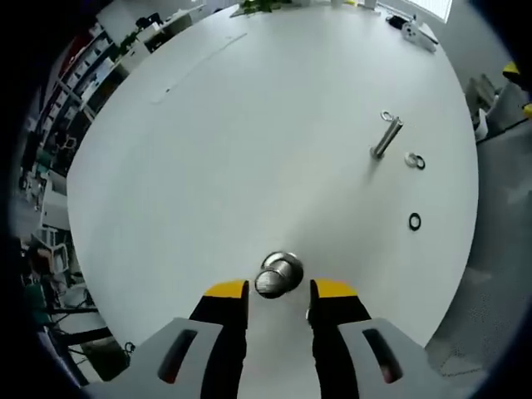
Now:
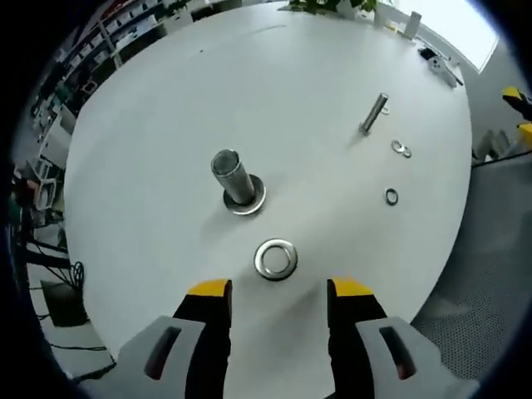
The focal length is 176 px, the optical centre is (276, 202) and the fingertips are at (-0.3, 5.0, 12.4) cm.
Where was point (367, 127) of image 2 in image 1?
[381, 152]
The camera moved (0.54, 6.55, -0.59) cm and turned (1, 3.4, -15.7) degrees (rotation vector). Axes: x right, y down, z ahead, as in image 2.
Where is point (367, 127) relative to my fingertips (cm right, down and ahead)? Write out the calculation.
Same point in image 1: (381, 152)
Lens distortion: too large to triangulate
Depth ≈ 17.0 cm
Right of the camera ≈ 10.5 cm
Down from the camera ≈ -8.6 cm
Offset = (right, down, depth) - fingertips = (10.5, -8.6, 17.0) - (-0.3, 5.0, 12.4) = (10.8, -13.6, 4.6) cm
Would the fingertips close on that exact spot? no
